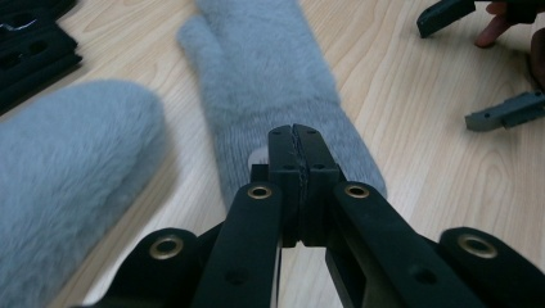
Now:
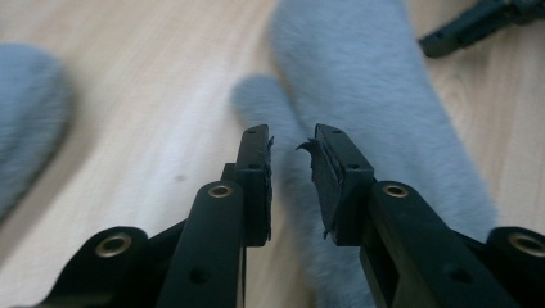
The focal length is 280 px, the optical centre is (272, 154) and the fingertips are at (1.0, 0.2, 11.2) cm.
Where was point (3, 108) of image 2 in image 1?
[126, 141]
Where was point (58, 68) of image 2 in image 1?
[164, 106]
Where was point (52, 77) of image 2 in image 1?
[161, 115]
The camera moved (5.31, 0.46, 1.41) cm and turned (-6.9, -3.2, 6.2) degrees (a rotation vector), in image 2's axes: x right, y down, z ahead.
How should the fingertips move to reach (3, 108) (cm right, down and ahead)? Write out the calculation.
Match in image 1: (126, 141)
Lens distortion: small
With the camera's turn undone = (126, 141) rotated by (6.9, 3.2, -6.2) degrees = (142, 123)
Disparity in x = 142 - 3 = 139 px
Pixels from centre = 142 - 272 = -130 px
Depth = (focal length * move right - pixels from centre * move ahead) / disparity = (280 * 5.31 - (-130) * 1.41) / 139 = (1486.8 - (-183.3)) / 139 = 1670.1 / 139 = 12.0 cm
Right of the camera: about -11.7 cm
Down from the camera: about -2.0 cm
From the fingertips = (right, down, depth) - fingertips = (-11.7, -2.0, 12.0) - (1.0, 0.2, 11.2) = (-12.7, -2.2, 0.8) cm
If I closed now, would that point be between the fingertips? no
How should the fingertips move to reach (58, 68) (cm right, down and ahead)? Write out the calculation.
Match in image 1: (164, 106)
Lens distortion: small
With the camera's turn undone = (164, 106) rotated by (6.9, 3.2, -6.2) degrees = (173, 83)
Disparity in x = 173 - 58 = 115 px
Pixels from centre = 173 - 272 = -99 px
Depth = (focal length * move right - pixels from centre * move ahead) / disparity = (280 * 5.31 - (-99) * 1.41) / 115 = (1486.8 - (-139.59)) / 115 = 1626.39 / 115 = 14.1 cm
Right of the camera: about -10.9 cm
Down from the camera: about -4.4 cm
From the fingertips = (right, down, depth) - fingertips = (-10.9, -4.4, 14.1) - (1.0, 0.2, 11.2) = (-11.9, -4.6, 2.9) cm
If I closed now, would that point be between the fingertips? no
